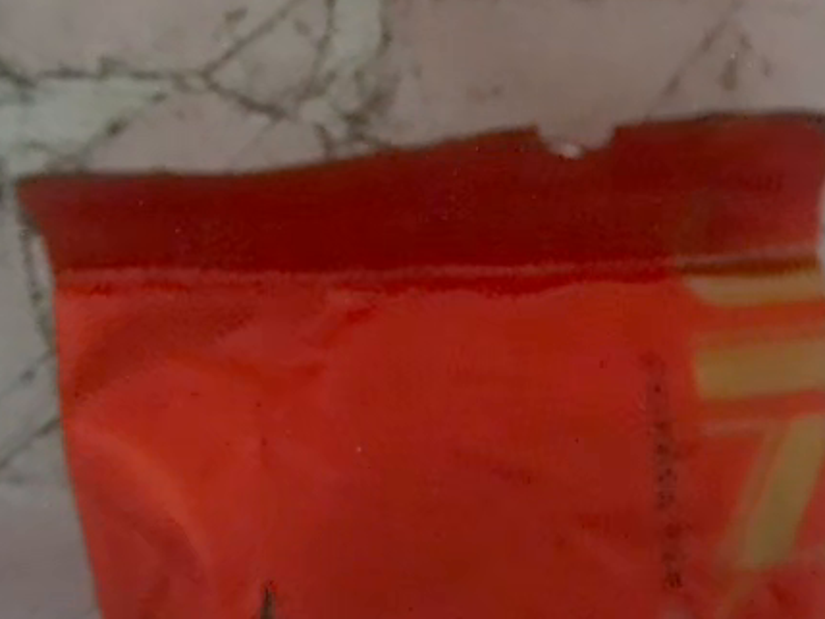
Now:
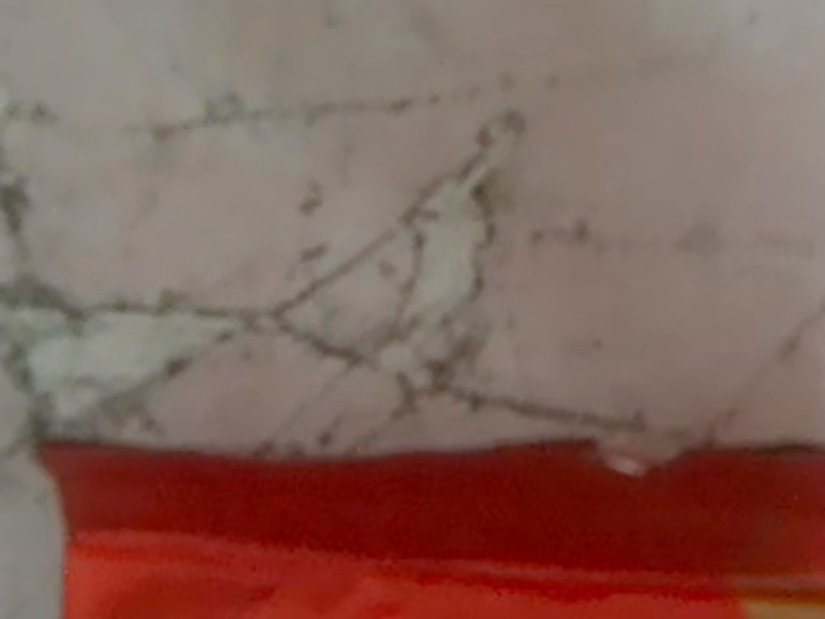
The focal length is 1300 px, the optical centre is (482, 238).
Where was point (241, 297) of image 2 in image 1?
[172, 60]
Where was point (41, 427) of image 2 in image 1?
out of view
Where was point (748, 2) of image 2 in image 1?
out of view
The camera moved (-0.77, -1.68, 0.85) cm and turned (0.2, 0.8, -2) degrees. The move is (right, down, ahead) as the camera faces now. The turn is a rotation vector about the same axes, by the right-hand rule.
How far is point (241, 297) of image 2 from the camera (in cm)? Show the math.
In image 1: (172, 60)
Lens distortion: small, but non-square pixels can throw off triangulation
Depth ≈ 8.9 cm
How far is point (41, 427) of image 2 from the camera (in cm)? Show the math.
In image 1: out of view, so can't triangulate
Depth ≈ 9.1 cm
